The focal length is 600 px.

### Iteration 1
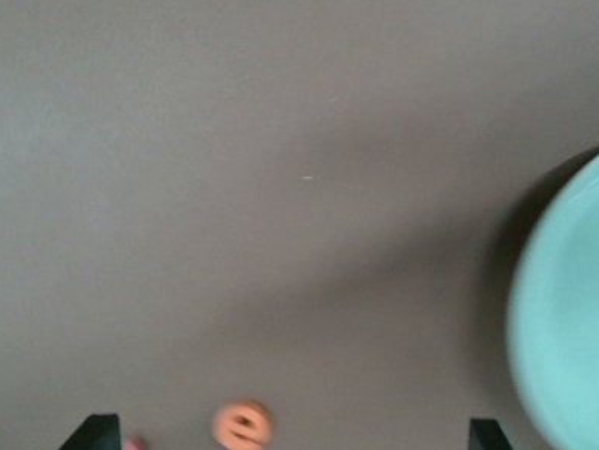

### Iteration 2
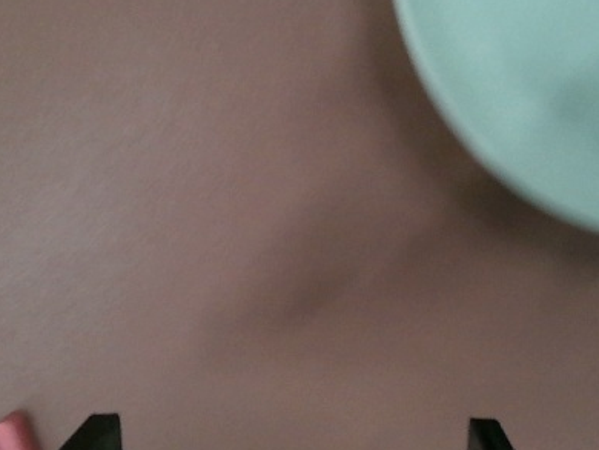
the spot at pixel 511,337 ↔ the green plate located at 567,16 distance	4.6 inches
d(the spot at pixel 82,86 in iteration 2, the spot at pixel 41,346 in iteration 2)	3.9 inches
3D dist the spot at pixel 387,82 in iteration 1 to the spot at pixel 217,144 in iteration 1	3.5 inches
